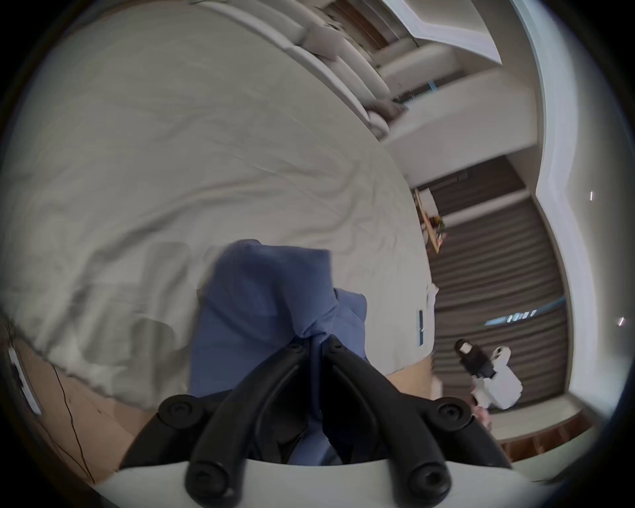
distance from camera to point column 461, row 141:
138.0 cm
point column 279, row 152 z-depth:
31.2 cm
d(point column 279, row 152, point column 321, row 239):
18.2 cm
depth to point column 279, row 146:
31.5 cm
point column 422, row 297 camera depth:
75.9 cm
